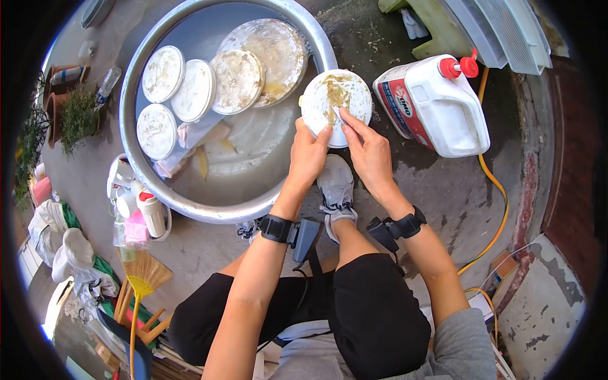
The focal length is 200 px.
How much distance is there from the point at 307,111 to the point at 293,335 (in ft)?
1.488

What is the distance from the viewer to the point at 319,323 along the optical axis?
0.346 meters

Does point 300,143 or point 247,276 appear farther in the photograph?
point 300,143

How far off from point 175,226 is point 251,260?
1.890 ft

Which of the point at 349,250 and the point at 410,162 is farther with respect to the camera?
the point at 410,162

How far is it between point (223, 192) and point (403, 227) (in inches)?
19.89

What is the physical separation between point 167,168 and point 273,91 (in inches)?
13.08

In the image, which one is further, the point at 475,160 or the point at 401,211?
the point at 475,160

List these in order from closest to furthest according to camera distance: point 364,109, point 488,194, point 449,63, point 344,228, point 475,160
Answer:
point 449,63 → point 364,109 → point 344,228 → point 475,160 → point 488,194

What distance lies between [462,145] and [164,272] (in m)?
1.212

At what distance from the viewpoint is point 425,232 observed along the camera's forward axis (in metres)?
0.273

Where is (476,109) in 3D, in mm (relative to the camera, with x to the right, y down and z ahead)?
(249, -130, 187)

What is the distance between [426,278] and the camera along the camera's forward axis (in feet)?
0.940

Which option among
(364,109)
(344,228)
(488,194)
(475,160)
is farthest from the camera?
(488,194)

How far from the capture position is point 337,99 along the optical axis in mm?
315

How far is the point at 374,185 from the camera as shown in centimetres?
29.1

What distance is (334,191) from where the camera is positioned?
0.488 m

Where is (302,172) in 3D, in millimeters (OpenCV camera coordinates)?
(-10, -36, 298)

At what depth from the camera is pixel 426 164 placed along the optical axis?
531mm

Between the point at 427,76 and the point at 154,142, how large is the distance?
1.955 ft

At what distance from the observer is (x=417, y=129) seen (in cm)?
33.0

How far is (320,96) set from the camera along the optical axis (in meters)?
0.303

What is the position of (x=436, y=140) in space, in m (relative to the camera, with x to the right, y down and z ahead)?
(0.233, -0.102, 0.290)
